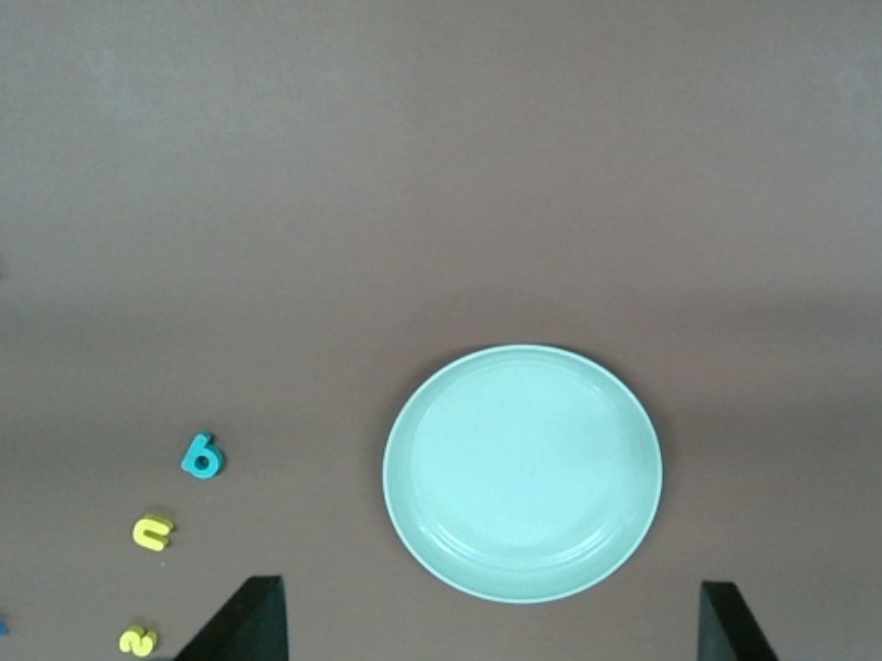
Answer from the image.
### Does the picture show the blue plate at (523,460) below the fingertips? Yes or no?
No.

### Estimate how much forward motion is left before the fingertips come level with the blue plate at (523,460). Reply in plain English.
Still 0.347 metres.

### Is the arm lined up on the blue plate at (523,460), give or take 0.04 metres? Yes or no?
No.

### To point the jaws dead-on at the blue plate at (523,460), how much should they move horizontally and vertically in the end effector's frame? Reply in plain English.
The gripper should go 0.002 metres left and 0.069 metres down.

